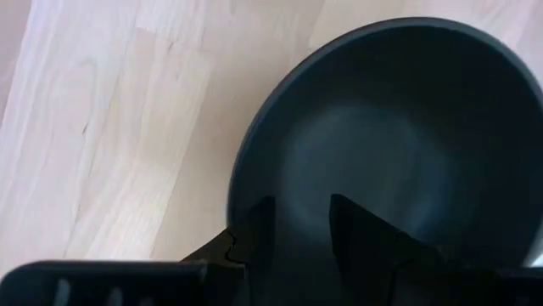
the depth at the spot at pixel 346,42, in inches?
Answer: Approx. 3.8 in
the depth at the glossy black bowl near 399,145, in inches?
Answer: Approx. 6.1 in
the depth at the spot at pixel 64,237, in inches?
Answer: Approx. 6.5 in
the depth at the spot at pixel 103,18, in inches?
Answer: Approx. 5.7 in
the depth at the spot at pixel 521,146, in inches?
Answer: Approx. 5.2 in
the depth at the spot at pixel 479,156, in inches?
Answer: Approx. 5.7 in
